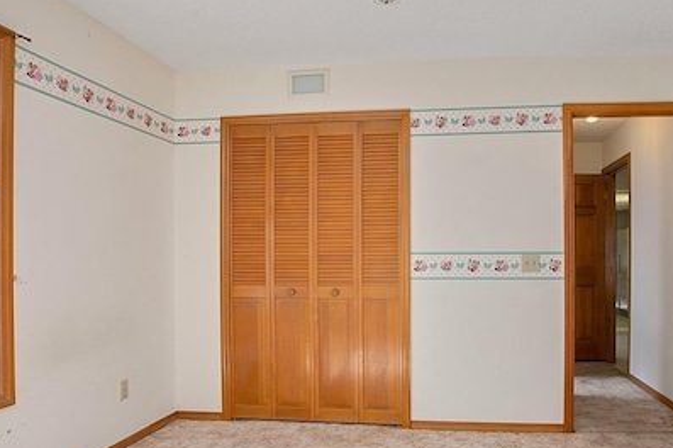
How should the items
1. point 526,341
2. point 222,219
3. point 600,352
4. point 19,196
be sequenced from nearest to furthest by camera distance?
point 19,196 → point 526,341 → point 222,219 → point 600,352

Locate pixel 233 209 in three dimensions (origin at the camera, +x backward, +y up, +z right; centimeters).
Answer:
(-352, 9, -68)

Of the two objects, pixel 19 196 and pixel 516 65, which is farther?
pixel 516 65

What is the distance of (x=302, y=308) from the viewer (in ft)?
11.0

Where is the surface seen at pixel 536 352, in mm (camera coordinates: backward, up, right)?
(-2898, -826, 1296)

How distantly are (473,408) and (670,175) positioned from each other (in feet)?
7.48

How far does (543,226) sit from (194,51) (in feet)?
8.13

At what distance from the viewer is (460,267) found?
10.0 feet

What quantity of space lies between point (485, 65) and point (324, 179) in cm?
130

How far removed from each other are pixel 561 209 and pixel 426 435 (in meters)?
1.68

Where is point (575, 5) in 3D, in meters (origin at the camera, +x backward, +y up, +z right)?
(-2.41, 1.12, 1.24)

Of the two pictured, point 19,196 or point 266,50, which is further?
point 266,50

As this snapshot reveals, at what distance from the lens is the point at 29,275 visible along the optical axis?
2477 millimetres

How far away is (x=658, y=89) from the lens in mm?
2869

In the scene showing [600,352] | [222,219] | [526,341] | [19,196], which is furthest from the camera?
[600,352]

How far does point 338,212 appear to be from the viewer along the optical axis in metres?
3.32

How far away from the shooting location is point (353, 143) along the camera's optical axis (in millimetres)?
3315

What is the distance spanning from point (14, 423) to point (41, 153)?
4.07 ft

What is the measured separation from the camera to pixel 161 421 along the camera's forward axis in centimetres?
333

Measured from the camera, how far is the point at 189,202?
359 centimetres

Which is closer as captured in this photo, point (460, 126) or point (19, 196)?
point (19, 196)

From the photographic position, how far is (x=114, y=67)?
311cm

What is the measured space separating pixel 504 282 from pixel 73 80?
2654mm
